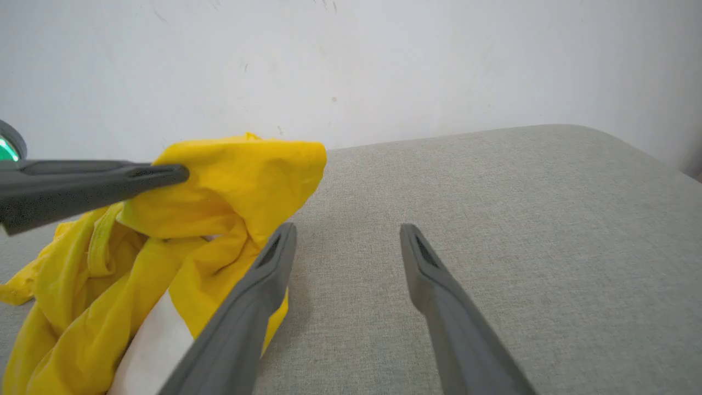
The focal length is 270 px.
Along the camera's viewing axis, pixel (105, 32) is 45 cm out.
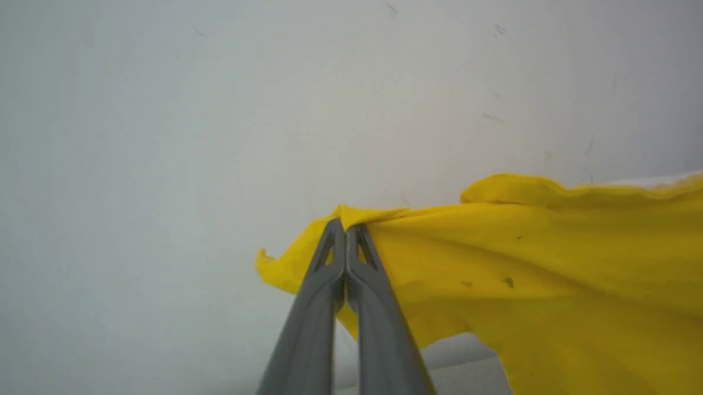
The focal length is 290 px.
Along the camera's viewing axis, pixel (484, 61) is 31 cm out.
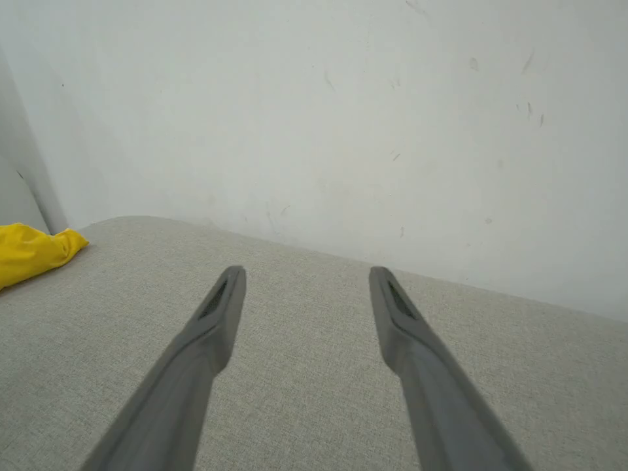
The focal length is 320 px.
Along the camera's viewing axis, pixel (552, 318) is 37 cm out.
